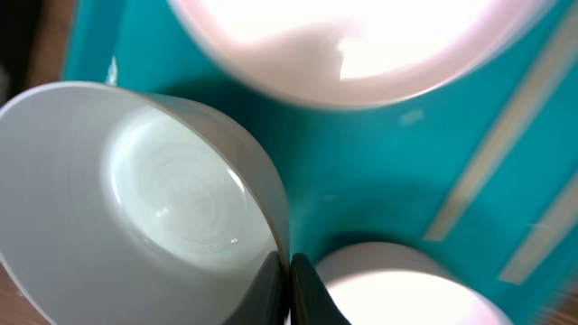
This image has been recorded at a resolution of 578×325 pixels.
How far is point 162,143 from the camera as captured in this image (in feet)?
0.453

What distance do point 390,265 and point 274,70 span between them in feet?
0.378

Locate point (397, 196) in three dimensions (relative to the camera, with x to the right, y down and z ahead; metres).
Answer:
(0.068, 0.021, 0.178)

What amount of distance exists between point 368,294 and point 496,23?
0.142m

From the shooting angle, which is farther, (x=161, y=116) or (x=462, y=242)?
(x=462, y=242)

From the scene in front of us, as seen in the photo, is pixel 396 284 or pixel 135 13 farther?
pixel 135 13

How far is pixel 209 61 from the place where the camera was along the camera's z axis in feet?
0.546

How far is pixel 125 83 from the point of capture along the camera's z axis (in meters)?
0.174

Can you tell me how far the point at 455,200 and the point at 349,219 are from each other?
6.4 cm

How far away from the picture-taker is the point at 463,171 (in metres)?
0.170

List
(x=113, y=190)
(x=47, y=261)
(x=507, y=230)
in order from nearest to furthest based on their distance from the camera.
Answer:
(x=47, y=261) → (x=113, y=190) → (x=507, y=230)

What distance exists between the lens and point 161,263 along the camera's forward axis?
0.151 metres

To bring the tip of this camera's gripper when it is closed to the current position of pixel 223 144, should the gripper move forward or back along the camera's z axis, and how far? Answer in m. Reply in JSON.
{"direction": "forward", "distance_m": 0.019}

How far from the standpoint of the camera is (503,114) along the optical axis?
0.523ft

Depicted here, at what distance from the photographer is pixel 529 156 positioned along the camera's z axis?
0.165 meters

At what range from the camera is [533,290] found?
17.3 centimetres

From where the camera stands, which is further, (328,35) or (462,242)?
(462,242)

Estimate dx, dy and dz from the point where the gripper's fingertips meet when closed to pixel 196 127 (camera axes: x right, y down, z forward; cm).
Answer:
(-3.4, -4.8, 1.6)

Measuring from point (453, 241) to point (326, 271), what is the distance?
8.7 centimetres

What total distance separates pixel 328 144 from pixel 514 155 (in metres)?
0.106

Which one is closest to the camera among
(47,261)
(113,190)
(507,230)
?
(47,261)

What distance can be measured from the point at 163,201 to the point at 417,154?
142mm

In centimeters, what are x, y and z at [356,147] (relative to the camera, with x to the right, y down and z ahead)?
(4.1, -0.8, 17.2)

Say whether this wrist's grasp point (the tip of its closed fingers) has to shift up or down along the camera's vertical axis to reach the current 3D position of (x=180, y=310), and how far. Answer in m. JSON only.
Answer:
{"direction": "down", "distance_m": 0.035}

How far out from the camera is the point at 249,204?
0.458 feet

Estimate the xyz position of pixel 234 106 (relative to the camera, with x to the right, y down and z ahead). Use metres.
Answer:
(-0.030, -0.032, 0.172)

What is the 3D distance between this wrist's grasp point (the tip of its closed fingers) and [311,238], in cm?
9.7
